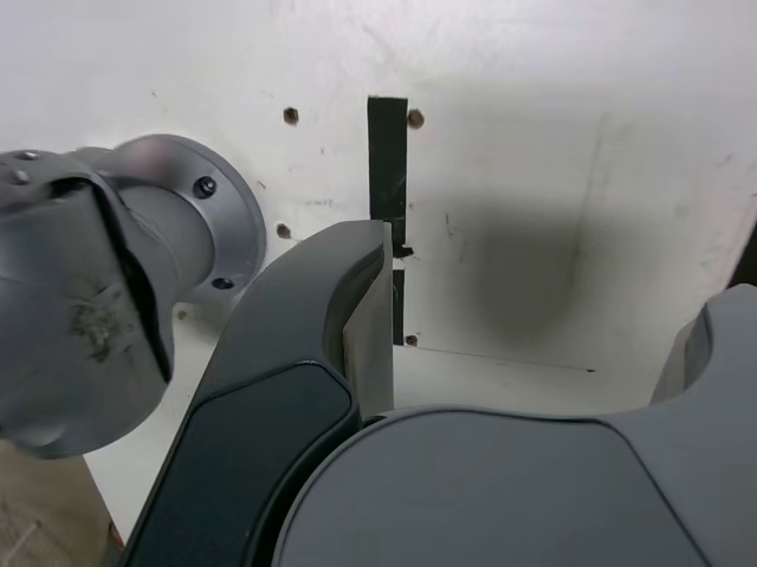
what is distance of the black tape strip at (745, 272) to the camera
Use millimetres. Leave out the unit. 235
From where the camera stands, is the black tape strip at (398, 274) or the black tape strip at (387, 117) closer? black tape strip at (387, 117)
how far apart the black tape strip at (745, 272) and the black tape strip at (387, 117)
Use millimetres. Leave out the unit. 200
